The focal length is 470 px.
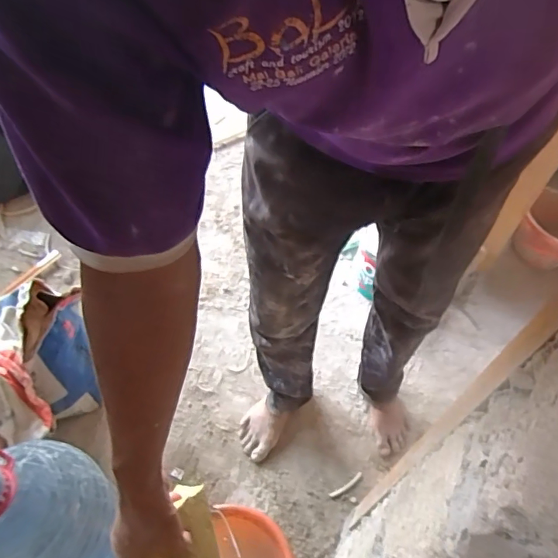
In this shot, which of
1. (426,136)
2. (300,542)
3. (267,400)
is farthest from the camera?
(267,400)

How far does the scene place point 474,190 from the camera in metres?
0.47

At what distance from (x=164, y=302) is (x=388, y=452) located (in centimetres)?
84.8

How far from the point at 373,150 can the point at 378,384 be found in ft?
2.02

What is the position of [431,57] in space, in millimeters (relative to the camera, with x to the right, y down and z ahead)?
(81, -119, 250)

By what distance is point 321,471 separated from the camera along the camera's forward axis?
103.2 centimetres

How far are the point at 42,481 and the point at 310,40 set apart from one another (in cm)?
68.8

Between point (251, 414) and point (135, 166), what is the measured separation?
91.3 centimetres

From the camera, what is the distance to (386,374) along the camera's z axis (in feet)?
3.14

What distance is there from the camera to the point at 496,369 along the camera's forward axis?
387 mm

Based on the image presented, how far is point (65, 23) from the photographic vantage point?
197 millimetres

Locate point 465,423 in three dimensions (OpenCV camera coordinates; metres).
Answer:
(0.163, 0.126, 0.413)

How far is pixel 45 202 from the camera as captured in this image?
285mm

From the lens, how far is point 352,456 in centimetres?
105.9

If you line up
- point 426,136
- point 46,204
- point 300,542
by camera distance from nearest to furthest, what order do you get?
1. point 46,204
2. point 426,136
3. point 300,542

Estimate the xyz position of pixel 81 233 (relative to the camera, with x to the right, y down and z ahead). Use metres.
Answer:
(-0.125, -0.029, 0.295)

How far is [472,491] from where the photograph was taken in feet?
1.10

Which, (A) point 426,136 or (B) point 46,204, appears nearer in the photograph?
(B) point 46,204

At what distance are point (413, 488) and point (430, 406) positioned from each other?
0.66 meters

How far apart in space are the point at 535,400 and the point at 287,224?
1.294 ft

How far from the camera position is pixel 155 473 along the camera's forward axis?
1.516 feet

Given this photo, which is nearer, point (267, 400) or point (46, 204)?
point (46, 204)
